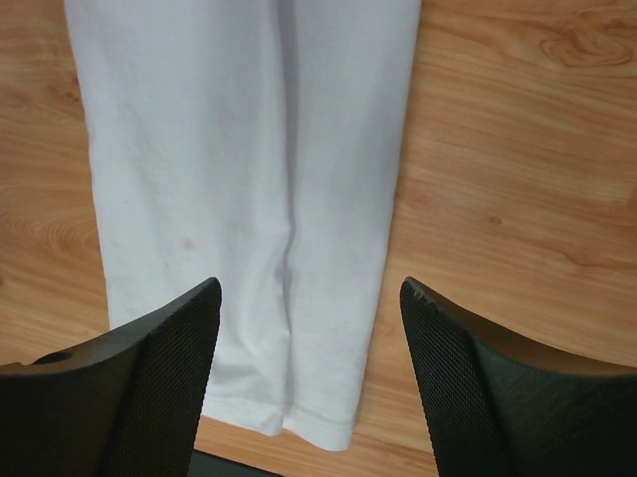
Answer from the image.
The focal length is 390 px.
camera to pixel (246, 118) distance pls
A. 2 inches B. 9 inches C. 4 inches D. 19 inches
B.

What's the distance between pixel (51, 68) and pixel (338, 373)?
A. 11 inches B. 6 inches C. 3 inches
A.

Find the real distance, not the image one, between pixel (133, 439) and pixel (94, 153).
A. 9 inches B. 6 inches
A.

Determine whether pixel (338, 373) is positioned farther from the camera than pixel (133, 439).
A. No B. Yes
B.

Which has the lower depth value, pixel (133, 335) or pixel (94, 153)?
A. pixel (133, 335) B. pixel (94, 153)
A.

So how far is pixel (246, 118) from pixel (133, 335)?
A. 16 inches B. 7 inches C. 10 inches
B.

